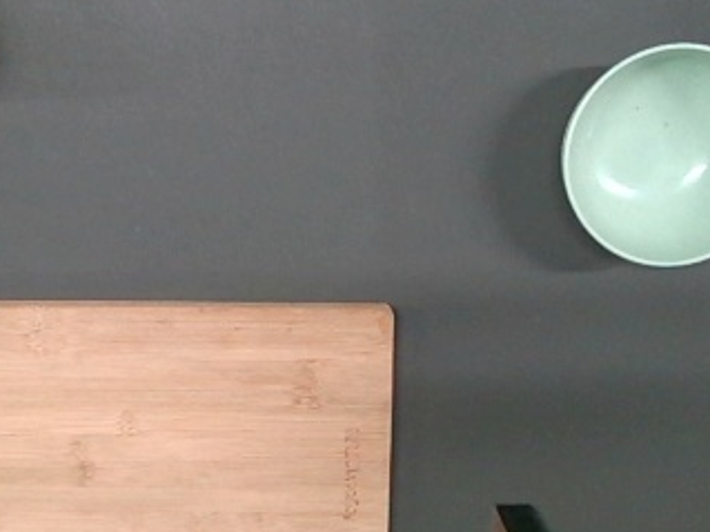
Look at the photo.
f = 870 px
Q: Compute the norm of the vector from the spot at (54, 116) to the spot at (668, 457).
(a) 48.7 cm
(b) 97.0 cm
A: (a)
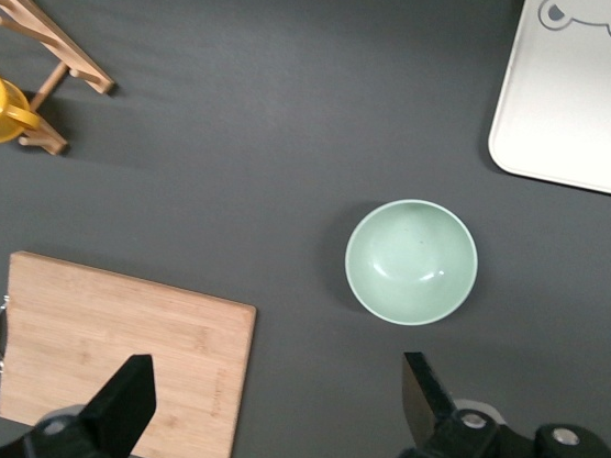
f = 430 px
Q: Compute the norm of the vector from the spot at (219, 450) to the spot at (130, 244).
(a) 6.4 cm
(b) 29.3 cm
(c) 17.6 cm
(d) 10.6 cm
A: (b)
